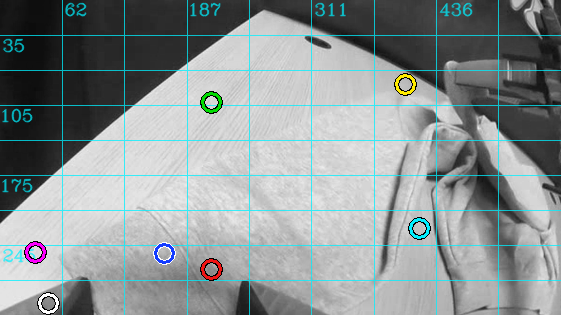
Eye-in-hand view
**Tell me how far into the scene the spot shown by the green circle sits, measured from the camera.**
28.6cm.

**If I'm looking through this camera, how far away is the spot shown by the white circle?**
8.3cm.

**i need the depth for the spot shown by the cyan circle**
26.1cm.

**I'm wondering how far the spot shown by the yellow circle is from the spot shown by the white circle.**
65.1cm.

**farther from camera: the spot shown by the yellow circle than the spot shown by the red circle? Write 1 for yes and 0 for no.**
1

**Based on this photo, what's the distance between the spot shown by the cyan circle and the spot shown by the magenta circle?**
30.3cm.

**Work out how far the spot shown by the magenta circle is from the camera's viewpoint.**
11.8cm.

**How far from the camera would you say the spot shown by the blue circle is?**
14.8cm.

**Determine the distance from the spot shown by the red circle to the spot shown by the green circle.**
18.7cm.

